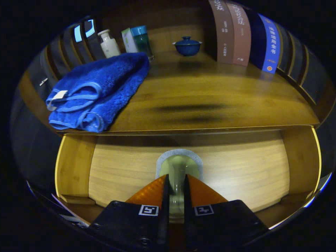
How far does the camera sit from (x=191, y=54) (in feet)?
0.73

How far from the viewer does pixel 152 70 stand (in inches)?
8.09

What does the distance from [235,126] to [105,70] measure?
0.557ft

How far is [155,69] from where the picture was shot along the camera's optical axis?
0.680 ft

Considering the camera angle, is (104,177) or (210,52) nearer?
(104,177)

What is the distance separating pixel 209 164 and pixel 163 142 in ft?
0.34

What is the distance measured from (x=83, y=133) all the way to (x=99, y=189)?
17.6 centimetres

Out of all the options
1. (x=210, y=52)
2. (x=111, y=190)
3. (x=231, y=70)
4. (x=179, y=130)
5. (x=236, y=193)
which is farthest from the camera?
(x=210, y=52)

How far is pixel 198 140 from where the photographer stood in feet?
0.71

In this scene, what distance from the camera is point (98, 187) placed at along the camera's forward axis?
200mm

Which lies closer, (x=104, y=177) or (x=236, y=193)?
(x=236, y=193)

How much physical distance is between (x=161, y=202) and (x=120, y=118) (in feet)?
0.38

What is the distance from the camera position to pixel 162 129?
11.2 centimetres

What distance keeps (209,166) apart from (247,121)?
12.5cm

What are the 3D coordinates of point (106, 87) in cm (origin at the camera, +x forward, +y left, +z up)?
(11.2, 7.2, 5.2)

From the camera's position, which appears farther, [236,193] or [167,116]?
[236,193]

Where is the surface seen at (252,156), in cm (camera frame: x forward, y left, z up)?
(17.3, -16.5, -6.8)

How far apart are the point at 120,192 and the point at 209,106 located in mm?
247

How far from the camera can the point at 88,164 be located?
0.23 metres

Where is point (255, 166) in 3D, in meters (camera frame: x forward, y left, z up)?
(0.160, -0.168, -0.090)

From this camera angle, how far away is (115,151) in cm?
24.4

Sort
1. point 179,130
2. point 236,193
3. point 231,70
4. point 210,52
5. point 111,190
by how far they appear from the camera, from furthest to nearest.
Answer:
point 210,52, point 111,190, point 231,70, point 236,193, point 179,130

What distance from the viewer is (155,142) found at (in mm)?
236
